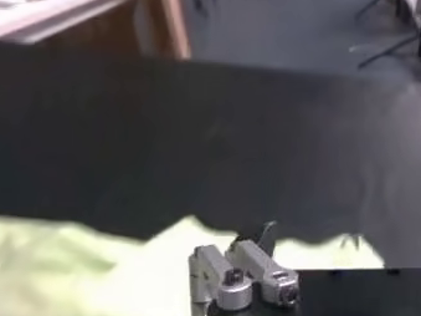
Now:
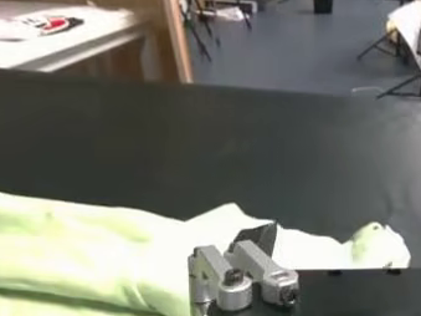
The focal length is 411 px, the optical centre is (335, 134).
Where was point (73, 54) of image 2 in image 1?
[62, 20]
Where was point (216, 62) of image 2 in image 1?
[213, 20]
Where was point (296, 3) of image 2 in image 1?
out of view
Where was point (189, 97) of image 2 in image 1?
[177, 74]
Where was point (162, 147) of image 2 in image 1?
[150, 128]
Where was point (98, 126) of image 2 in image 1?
[89, 105]
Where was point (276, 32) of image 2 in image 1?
out of view
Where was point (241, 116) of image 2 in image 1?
[228, 95]
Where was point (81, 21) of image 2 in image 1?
out of view
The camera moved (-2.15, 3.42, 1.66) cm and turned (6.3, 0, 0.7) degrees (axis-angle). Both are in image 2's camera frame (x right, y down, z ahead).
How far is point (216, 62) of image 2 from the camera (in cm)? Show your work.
In image 1: (213, 20)
Lens distortion: small
Corrected for the turn = (213, 20) rotated by (-6.3, 0, -0.7) degrees = (215, 69)
Parallax in y = 69 - 62 = 7 px, too small to triangulate
Depth by eye ≈ 340.4 cm
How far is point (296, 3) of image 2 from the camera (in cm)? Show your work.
In image 1: out of view, so can't triangulate
Depth by eye ≈ 578.6 cm
